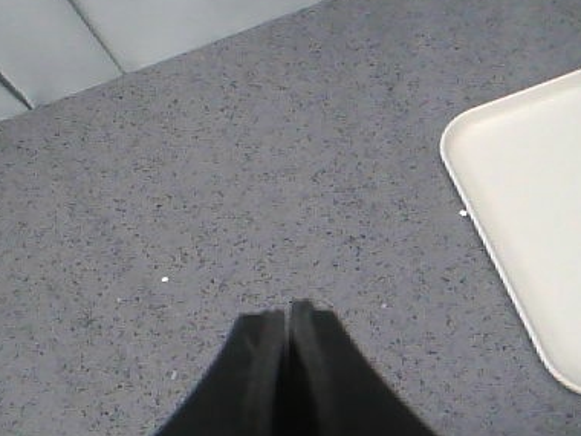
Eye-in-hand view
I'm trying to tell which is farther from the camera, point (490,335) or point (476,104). point (476,104)
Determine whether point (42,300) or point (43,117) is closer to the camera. point (42,300)
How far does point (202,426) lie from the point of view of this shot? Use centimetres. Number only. 8.2
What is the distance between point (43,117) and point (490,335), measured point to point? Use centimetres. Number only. 42.9
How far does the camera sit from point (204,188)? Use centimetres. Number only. 57.0
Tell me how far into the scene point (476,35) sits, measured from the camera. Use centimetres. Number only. 58.4
